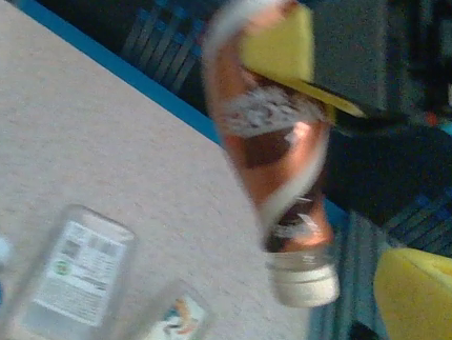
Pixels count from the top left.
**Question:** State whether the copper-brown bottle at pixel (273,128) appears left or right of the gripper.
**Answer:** right

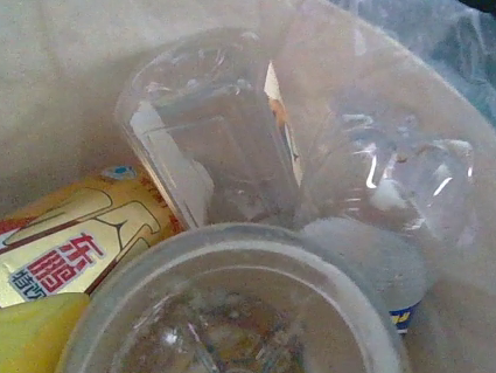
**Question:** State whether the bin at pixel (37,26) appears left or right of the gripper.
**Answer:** left

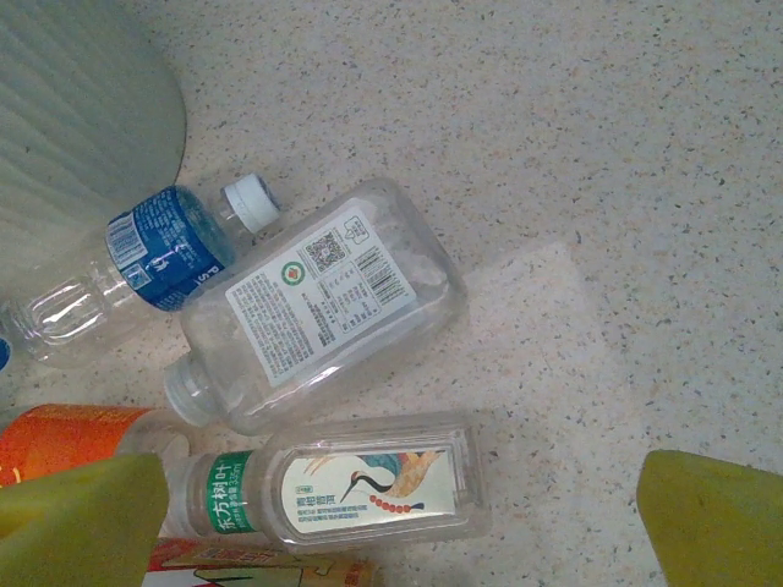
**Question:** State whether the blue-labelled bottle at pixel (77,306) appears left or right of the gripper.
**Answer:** left

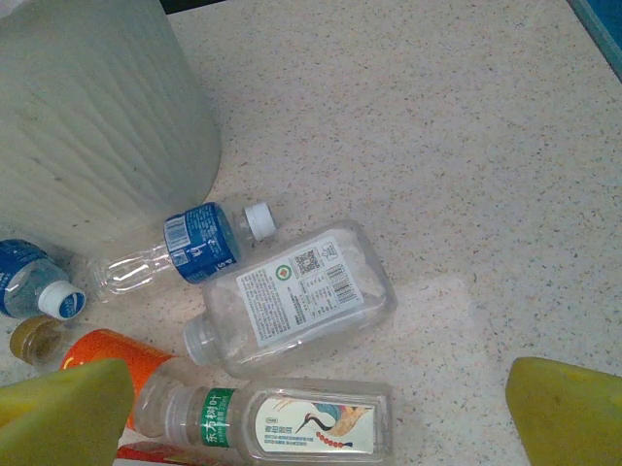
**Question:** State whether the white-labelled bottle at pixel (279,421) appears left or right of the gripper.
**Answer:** left

